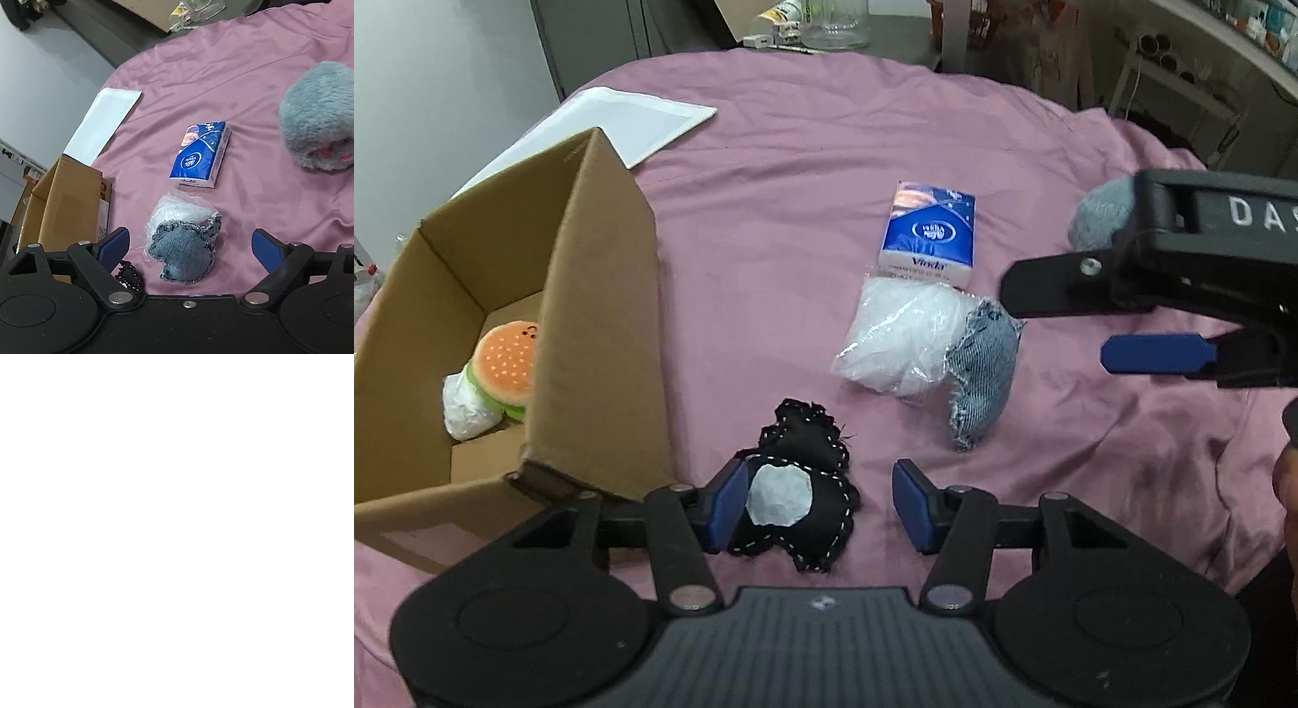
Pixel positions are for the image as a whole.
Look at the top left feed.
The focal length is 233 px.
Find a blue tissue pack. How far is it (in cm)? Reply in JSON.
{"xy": [201, 155], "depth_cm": 23.5}
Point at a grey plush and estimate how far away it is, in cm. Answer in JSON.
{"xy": [333, 125], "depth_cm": 13.3}
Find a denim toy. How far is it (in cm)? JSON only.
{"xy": [183, 257], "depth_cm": 17.6}
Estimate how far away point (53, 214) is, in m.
0.249
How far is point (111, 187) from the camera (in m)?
0.354
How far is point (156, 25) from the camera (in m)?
0.674
